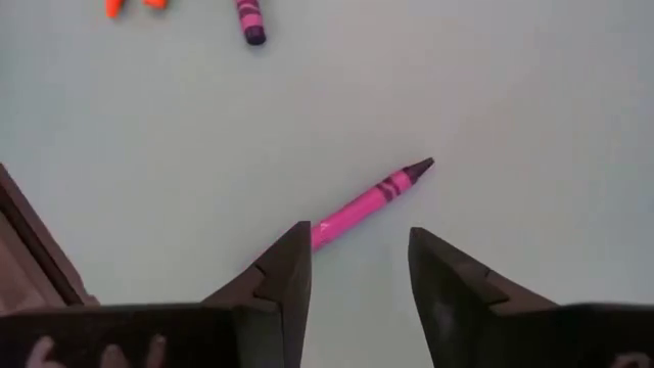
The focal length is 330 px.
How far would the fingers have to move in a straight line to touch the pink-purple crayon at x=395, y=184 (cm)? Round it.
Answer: 3 centimetres
